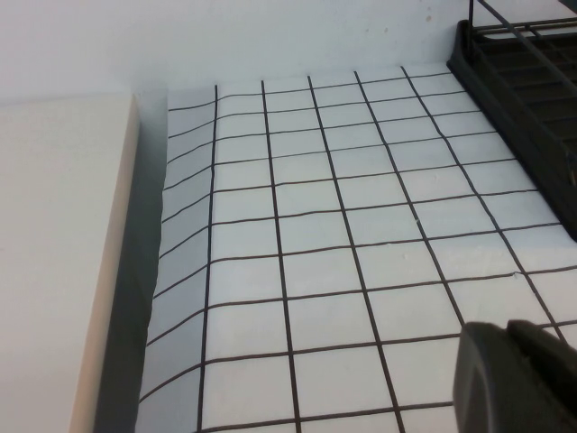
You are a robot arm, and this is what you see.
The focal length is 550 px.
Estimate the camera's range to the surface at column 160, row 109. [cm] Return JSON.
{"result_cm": 58.5}
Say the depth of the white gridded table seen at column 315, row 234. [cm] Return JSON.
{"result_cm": 37.2}
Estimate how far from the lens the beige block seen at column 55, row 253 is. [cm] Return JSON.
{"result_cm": 38.2}
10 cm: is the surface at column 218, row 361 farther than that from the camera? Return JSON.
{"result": true}
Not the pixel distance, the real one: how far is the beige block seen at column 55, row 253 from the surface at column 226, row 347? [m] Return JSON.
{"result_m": 0.156}
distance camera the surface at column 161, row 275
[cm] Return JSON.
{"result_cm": 36.7}
